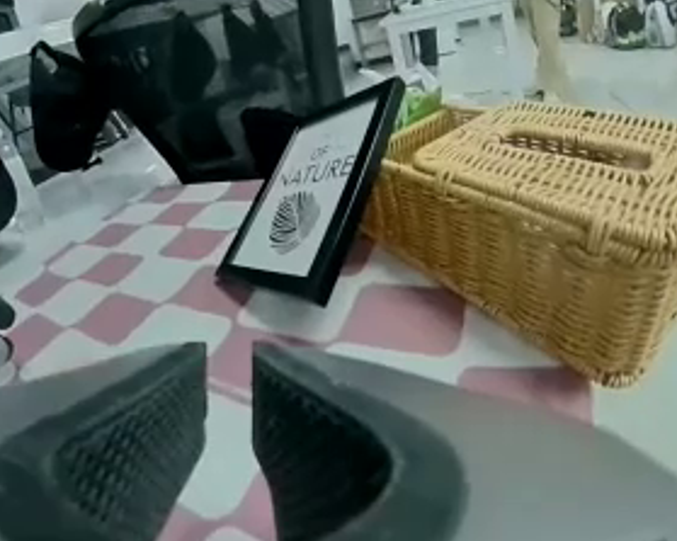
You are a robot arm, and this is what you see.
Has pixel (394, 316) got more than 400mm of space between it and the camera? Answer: No
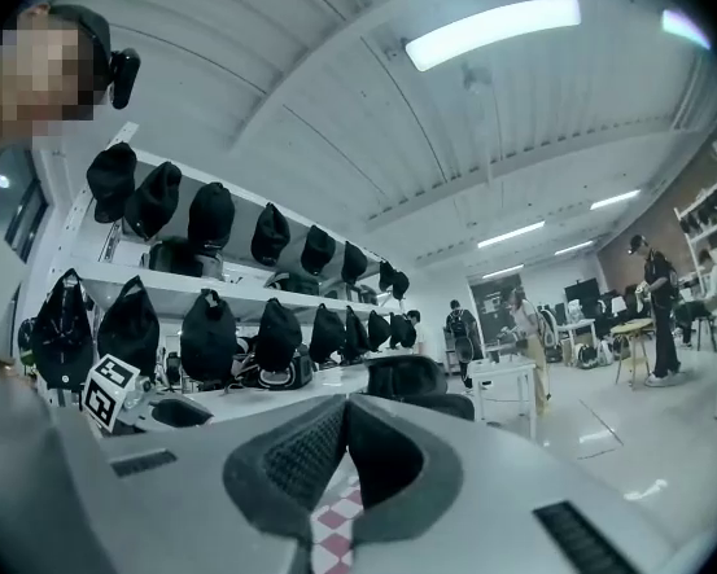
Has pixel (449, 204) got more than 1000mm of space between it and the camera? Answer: Yes
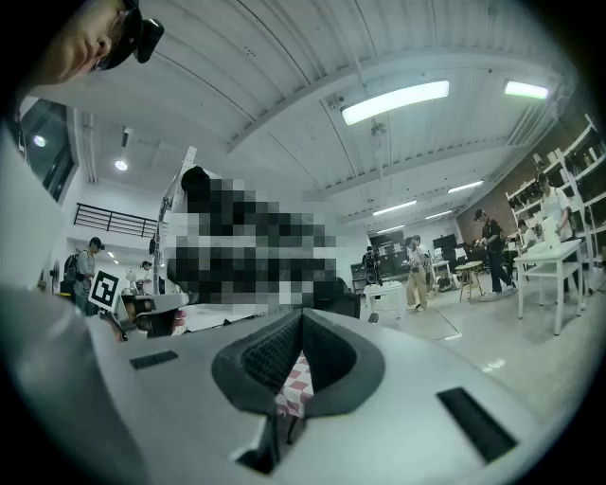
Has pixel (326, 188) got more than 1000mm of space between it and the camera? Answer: Yes
